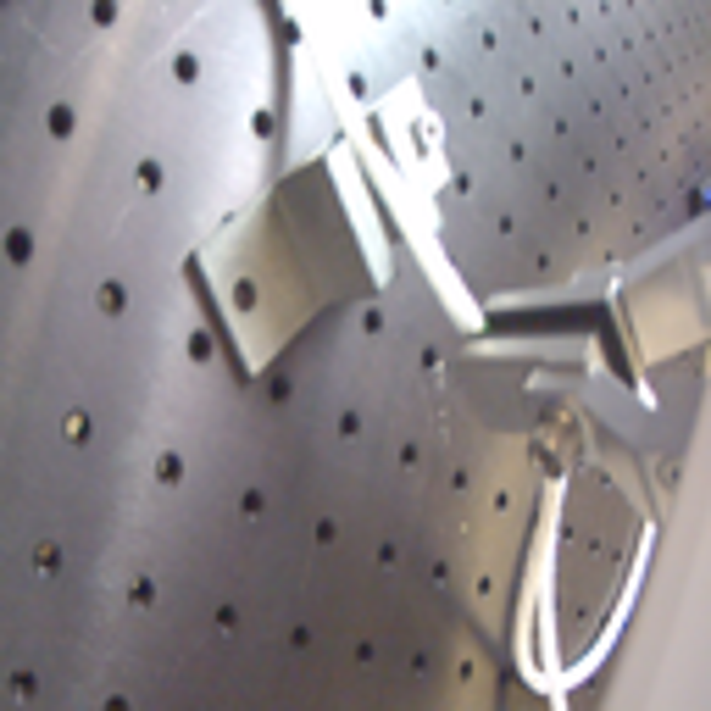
**Question:** What's the distance from my viewpoint to the fixture at pixel (291, 252)?
**Answer:** 0.157 m

**Question:** Depth to point (163, 569), please.
**Answer:** 0.138 m

**Question:** From the camera's point of view, how much farther is point (624, 547) than point (158, 613)?
**Answer:** 0.138 m

